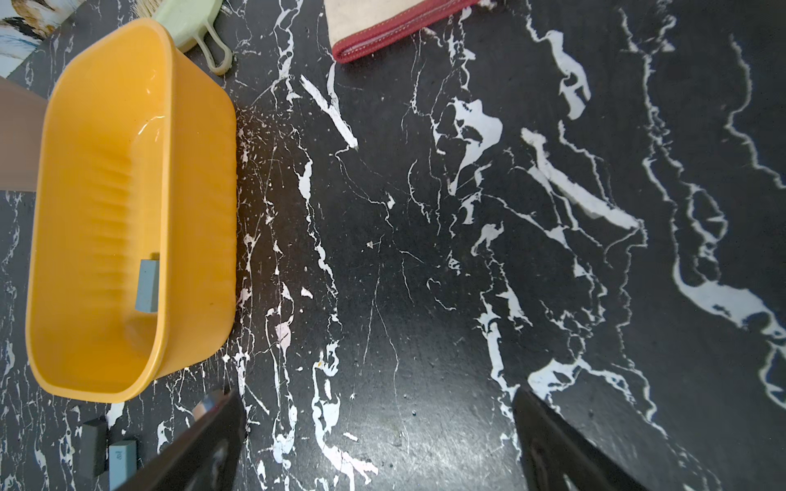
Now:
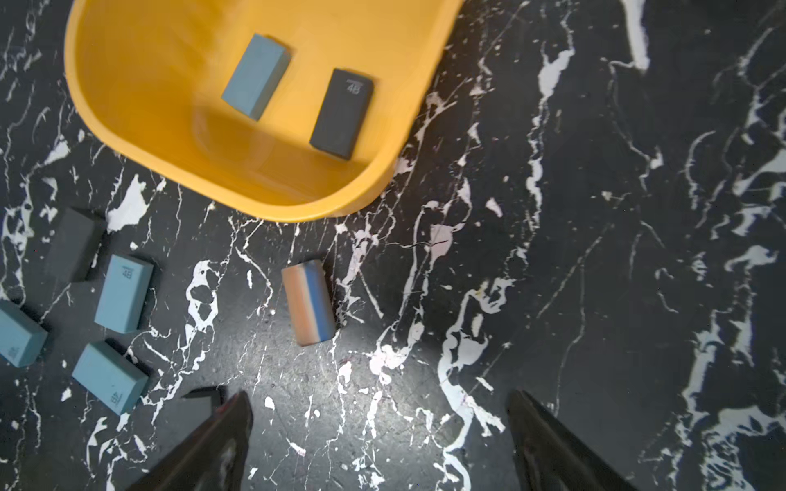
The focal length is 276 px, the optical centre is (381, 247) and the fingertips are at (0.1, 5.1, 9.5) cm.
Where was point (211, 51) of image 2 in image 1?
[125, 281]
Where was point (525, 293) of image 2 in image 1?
[348, 347]
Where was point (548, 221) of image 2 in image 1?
[342, 284]
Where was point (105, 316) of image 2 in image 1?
out of view
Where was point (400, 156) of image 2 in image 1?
[242, 288]
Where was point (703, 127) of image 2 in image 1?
[409, 163]
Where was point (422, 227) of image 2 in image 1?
[270, 331]
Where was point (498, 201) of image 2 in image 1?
[307, 287]
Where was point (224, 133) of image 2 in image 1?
[145, 329]
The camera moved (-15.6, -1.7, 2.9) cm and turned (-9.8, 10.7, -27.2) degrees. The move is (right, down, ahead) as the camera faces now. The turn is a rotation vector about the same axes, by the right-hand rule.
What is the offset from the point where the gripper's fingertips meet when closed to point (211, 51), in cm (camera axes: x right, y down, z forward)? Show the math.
In image 1: (125, 281)
Lens distortion: small
With the camera's turn undone = (125, 281) rotated by (9.8, -10.7, 27.2) degrees = (26, 69)
Parallax in x = 26 − 211 = -185 px
Pixels from centre = 26 − 381 = -355 px
Depth = (focal length × move right − pixels from centre × move ahead) ÷ parallax = (276 × (-15.6) − (-355) × 2.9) ÷ (-185) = (-4305.6 − (-1029.5)) ÷ (-185) = -3276.1 ÷ (-185) = 17.7 cm
Right of the camera ≈ -10.9 cm
Down from the camera ≈ -11.8 cm
From the fingertips = (right, down, depth) − fingertips = (-10.9, -11.8, 17.7) − (0.1, 5.1, 9.5) = (-11.0, -16.9, 8.2) cm
Would the fingertips close on that exact spot? no
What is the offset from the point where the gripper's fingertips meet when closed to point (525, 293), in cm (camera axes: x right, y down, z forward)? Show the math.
In image 1: (348, 347)
Lens distortion: small
With the camera's turn undone = (348, 347) rotated by (9.8, -10.7, 27.2) degrees = (266, 263)
Parallax in x = 266 − 525 = -259 px
Pixels from centre = 266 − 381 = -115 px
Depth = (focal length × move right − pixels from centre × move ahead) ÷ parallax = (276 × (-15.6) − (-115) × 2.9) ÷ (-259) = (-4305.6 − (-333.5)) ÷ (-259) = -3972.1 ÷ (-259) = 15.3 cm
Right of the camera ≈ 7.9 cm
Down from the camera ≈ 2.4 cm
From the fingertips = (right, down, depth) − fingertips = (7.9, 2.4, 15.3) − (0.1, 5.1, 9.5) = (7.8, -2.7, 5.8) cm
Would the fingertips close on that exact spot? no
